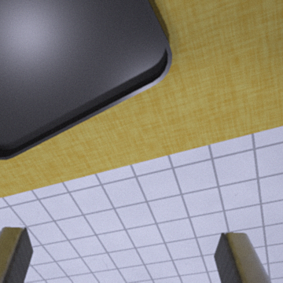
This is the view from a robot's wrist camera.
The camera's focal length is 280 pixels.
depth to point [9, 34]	0.19 m
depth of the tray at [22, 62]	0.20 m
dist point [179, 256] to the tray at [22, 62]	0.28 m
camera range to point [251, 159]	0.26 m
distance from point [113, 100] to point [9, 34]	0.09 m
